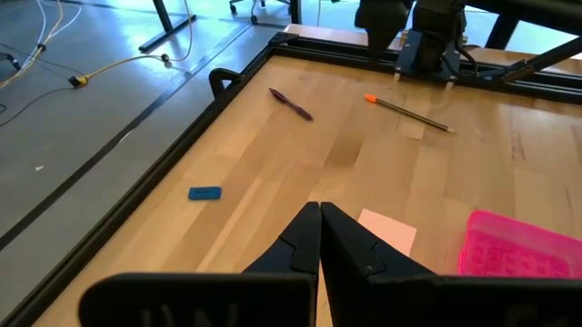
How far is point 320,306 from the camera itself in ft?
1.129

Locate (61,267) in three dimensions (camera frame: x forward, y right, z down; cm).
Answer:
(38.0, -30.3, 13.2)

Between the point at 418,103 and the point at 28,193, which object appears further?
the point at 28,193

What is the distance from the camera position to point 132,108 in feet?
7.032

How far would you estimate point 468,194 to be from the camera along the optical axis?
0.431m

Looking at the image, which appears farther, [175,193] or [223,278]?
[175,193]

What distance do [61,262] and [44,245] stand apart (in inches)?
56.98

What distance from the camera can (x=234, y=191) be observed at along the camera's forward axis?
1.526ft

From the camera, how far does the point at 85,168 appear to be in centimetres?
177.2

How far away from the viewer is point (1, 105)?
7.400ft

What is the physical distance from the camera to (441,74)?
60.5 centimetres

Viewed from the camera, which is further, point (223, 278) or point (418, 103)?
point (418, 103)

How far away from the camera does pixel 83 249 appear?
0.395 meters

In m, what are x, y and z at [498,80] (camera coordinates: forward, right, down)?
(0.586, 0.412, -0.173)

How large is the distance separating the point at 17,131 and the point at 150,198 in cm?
234.8

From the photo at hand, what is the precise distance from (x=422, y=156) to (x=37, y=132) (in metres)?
2.529

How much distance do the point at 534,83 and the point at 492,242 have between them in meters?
0.411

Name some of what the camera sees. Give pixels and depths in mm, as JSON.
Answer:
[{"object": "purple pen", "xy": [290, 104], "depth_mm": 595}]
